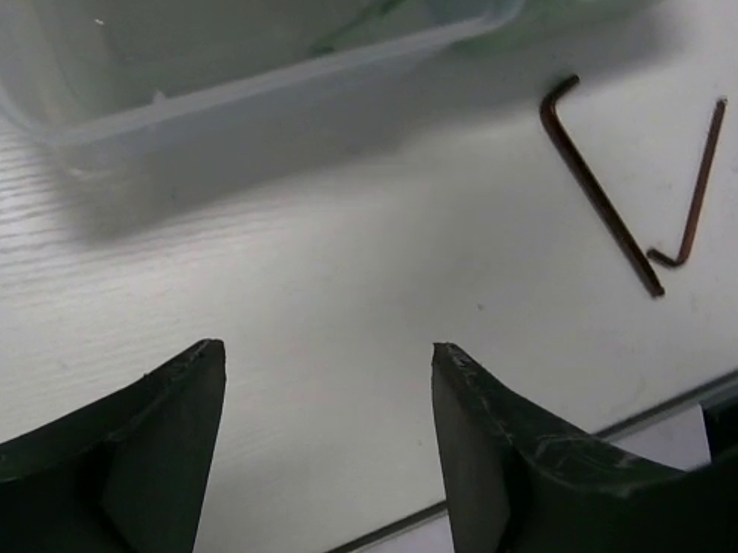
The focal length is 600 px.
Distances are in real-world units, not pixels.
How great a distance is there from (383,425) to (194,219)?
5.97 inches

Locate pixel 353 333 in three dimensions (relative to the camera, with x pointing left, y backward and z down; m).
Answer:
(0.009, -0.329, 0.032)

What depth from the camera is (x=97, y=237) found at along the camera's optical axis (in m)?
0.282

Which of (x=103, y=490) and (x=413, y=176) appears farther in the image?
(x=413, y=176)

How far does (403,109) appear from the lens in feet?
1.159

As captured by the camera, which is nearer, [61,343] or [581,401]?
[61,343]

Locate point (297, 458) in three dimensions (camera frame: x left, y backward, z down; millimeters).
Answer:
(38, -311, 96)

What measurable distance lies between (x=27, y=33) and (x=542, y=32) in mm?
295

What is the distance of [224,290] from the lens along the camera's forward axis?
30.4cm

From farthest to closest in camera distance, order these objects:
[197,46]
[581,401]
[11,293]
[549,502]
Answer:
1. [581,401]
2. [197,46]
3. [11,293]
4. [549,502]

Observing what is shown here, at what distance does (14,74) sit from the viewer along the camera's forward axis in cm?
27.4

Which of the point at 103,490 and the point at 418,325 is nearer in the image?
the point at 103,490

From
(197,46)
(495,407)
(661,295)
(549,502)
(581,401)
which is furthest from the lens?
(661,295)

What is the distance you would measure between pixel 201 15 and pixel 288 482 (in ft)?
0.820

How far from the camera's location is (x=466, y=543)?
0.103 metres

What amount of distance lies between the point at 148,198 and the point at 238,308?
71mm

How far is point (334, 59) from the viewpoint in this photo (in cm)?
22.7

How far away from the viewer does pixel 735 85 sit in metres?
0.470

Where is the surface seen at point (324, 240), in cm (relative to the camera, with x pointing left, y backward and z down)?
(2.5, -32.7, -1.9)

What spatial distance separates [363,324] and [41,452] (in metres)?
0.259

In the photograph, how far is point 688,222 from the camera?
436 mm

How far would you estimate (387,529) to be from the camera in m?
0.327
